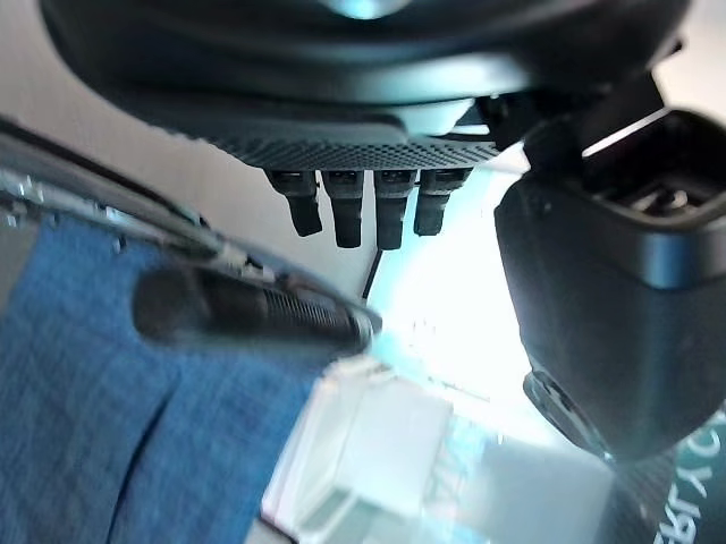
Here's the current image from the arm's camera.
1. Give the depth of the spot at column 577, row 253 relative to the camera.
About 2.2 inches from the camera.
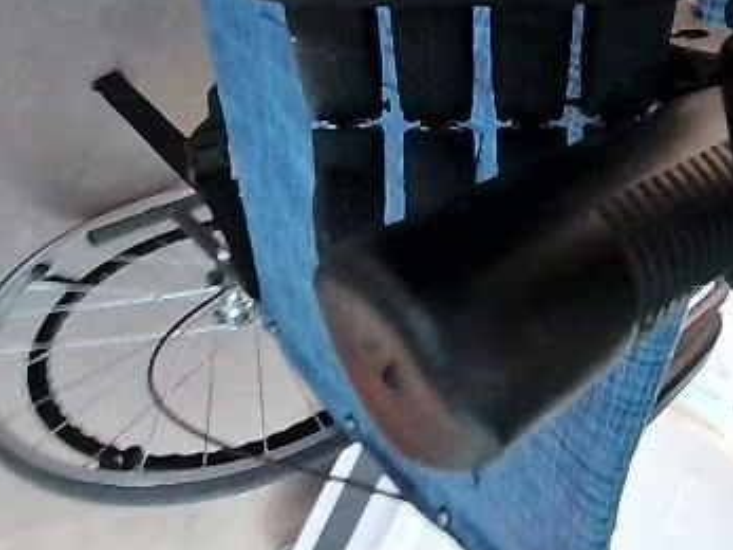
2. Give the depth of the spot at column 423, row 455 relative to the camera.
About 3.5 inches from the camera.
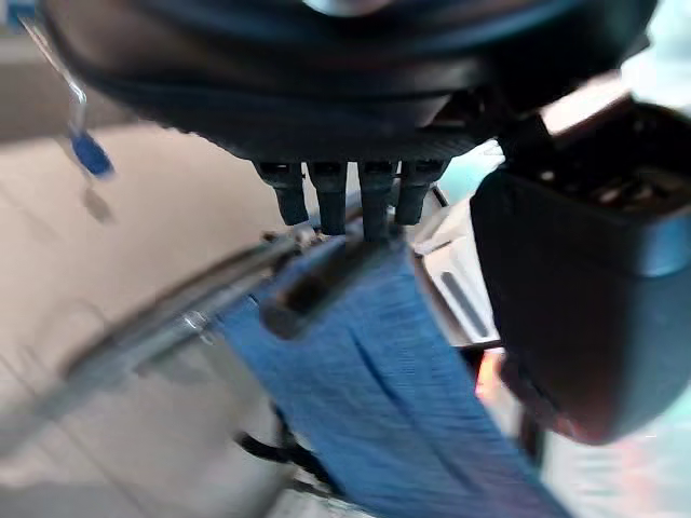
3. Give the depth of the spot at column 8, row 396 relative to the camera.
About 20.9 inches from the camera.
